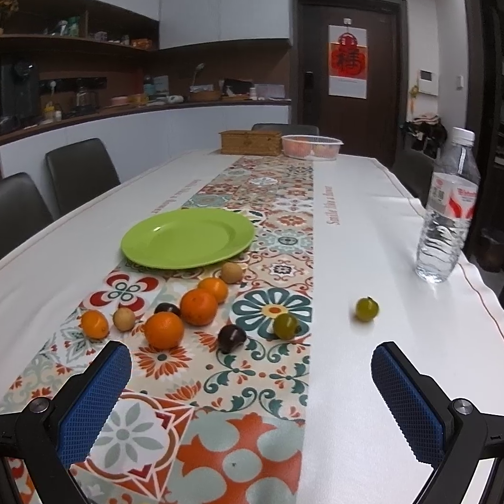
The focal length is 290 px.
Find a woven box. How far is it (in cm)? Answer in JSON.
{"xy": [235, 141], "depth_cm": 118.7}
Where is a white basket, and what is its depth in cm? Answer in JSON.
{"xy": [295, 146], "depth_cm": 111.1}
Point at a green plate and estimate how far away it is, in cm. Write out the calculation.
Location: (200, 236)
Opposite edges: (121, 249), (253, 227)
Span in the image = √((253 - 121)² + (249 - 227)²) = 134 px
Physical span ≈ 21.9 cm
Depth = focal length · physical span / span in the image = 290 · 21.9 / 134 = 47.4 cm
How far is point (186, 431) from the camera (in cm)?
19.9
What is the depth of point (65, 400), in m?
0.066
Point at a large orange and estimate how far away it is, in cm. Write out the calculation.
Location: (198, 306)
Opposite edges: (180, 301), (216, 313)
Span in the image = √((216 - 180)² + (313 - 301)²) = 38 px
Physical span ≈ 4.0 cm
Depth = focal length · physical span / span in the image = 290 · 4.0 / 38 = 30.5 cm
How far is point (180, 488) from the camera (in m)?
0.155
